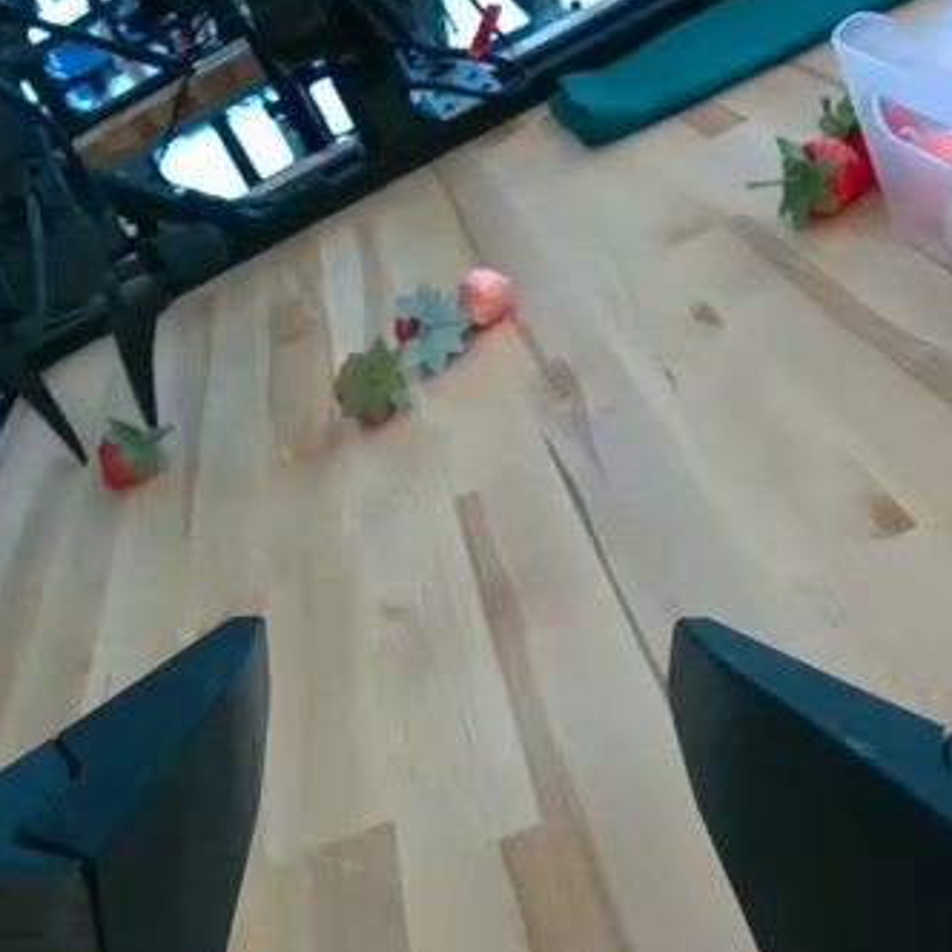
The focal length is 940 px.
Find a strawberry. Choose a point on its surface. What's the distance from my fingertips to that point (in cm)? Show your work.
Where the fingertips would meet: pixel (501, 661), depth ≈ 10.9 cm
Strawberry: pixel (827, 176), depth ≈ 39.6 cm
Forward = object depth - fingertip depth = 39.6 - 10.9 = 28.7 cm
Right of the fingertips ≈ 16.7 cm
Down from the fingertips ≈ -15.7 cm
Straight-line distance = √(forward² + right² + down²) = √(28.7² + 16.7² + (-15.7)²) = 36.7 cm
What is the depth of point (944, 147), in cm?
30.1
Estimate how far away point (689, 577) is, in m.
0.294
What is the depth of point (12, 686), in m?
0.428
